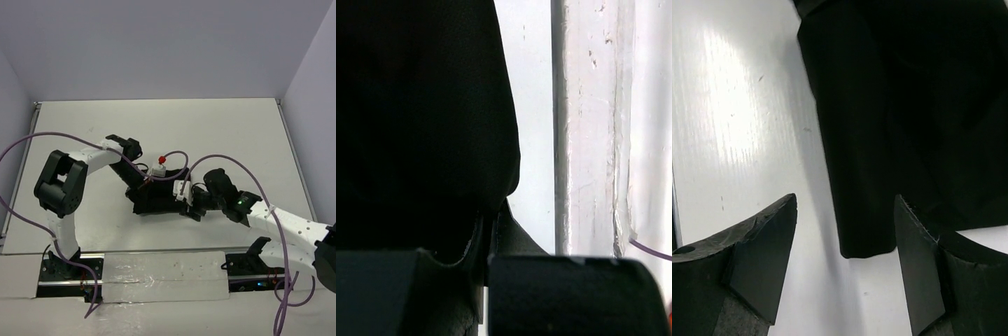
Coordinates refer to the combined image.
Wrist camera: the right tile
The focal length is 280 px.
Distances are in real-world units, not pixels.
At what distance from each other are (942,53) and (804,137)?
0.146 meters

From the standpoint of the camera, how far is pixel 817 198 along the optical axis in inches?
9.09

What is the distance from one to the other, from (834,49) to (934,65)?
103mm

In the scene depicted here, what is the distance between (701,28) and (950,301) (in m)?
0.267

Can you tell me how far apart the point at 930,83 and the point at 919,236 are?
19.1 centimetres

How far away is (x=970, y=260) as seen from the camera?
6.4cm

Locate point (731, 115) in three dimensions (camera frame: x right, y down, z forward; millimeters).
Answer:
(-89, -43, 230)

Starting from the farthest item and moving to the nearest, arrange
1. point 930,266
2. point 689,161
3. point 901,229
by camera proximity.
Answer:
point 689,161 → point 901,229 → point 930,266

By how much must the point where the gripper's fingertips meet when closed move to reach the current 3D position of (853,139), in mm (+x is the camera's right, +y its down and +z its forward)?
(8, -39, 51)

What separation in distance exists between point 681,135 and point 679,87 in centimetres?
4.0

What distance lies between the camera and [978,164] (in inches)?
9.54

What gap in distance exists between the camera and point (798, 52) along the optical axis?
24.0 cm

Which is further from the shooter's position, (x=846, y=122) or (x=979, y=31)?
(x=979, y=31)

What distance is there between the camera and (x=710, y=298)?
0.210 feet

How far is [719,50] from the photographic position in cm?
23.3

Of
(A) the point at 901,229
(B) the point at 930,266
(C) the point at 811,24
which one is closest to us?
(B) the point at 930,266

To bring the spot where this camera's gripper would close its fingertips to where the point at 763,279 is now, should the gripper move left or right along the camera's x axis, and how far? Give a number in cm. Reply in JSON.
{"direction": "left", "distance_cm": 2.9}

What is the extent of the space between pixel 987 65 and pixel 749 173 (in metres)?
0.234

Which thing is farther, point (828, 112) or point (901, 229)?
point (828, 112)

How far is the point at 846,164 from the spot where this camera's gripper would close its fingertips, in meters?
0.056

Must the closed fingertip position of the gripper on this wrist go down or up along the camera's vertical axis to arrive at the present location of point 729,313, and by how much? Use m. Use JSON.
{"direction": "down", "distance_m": 0.021}

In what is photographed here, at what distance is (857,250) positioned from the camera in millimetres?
201

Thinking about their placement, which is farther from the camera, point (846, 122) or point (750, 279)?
point (846, 122)

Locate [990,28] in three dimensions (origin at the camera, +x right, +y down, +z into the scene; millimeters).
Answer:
(142, -132, 251)

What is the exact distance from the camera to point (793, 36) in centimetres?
24.1

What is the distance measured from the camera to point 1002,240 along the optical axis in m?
0.243

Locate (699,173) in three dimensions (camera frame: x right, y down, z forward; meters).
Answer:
(-0.112, 0.005, 0.224)
